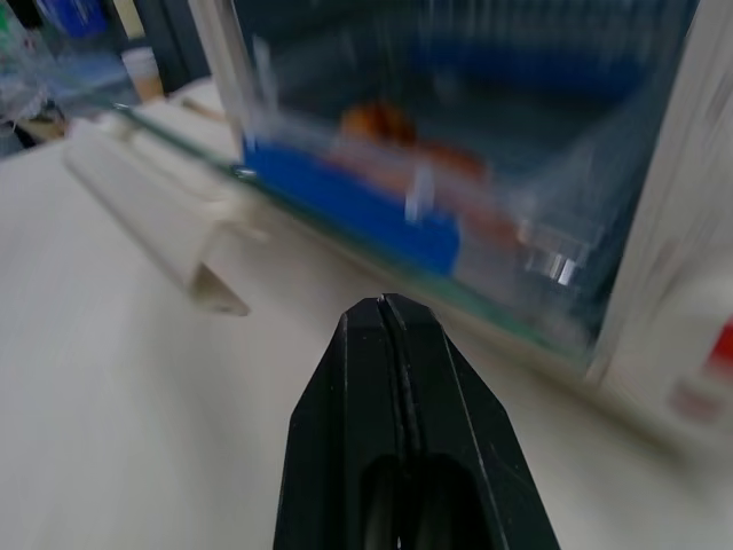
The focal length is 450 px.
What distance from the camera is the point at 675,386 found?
6.11 inches

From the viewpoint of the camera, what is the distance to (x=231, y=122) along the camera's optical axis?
0.904 feet

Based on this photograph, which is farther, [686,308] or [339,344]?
[686,308]

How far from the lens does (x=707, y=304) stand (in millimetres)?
133

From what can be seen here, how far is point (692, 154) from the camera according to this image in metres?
0.116

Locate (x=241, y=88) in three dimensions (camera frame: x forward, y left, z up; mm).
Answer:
(269, 71, 111)

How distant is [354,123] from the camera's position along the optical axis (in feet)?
0.898

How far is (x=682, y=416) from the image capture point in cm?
16.1

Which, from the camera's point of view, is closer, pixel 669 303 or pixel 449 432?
pixel 449 432

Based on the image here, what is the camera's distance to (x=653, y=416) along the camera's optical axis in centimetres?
16.8

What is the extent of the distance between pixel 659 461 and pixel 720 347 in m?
0.054

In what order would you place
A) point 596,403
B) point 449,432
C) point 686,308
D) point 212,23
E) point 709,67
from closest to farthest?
point 449,432 < point 709,67 < point 686,308 < point 596,403 < point 212,23

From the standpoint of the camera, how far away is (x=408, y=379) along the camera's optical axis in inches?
2.61

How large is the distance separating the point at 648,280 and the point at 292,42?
0.247 meters

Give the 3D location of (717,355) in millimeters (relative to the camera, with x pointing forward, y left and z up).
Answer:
(138, -110, -25)

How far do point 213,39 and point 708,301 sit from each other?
26.1 centimetres

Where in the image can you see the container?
(378,149)
